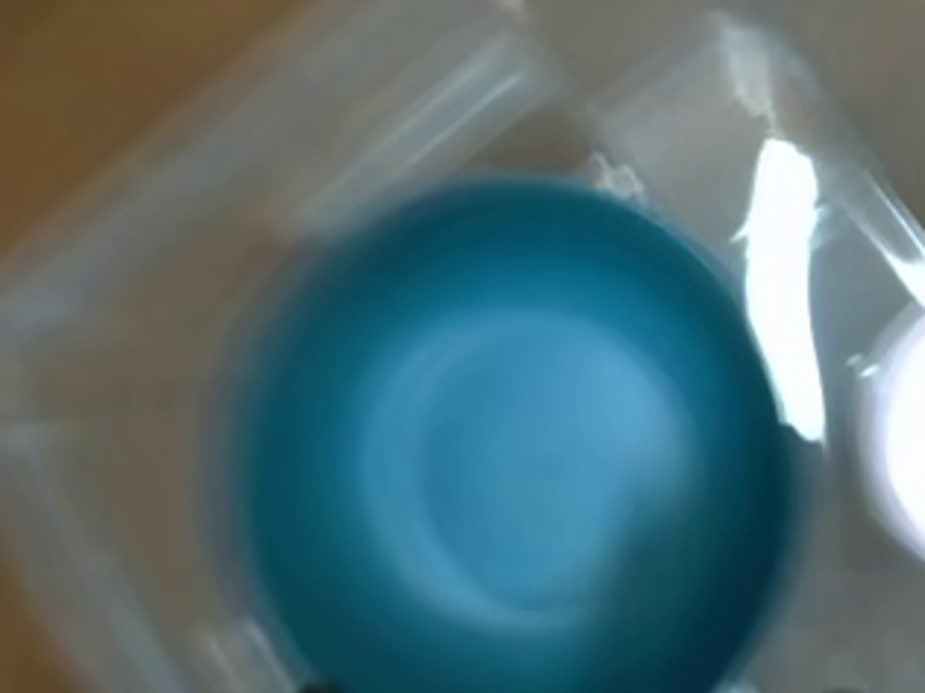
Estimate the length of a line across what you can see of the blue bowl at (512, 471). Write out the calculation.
Actual size ~ 16.5 cm
Edge pixels: (254, 583), (764, 379)
Size in the image = sqrt((764 - 254)**2 + (583 - 379)**2) = 549 px
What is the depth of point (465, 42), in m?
0.384
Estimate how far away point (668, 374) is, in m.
0.324
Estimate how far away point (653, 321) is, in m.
0.314
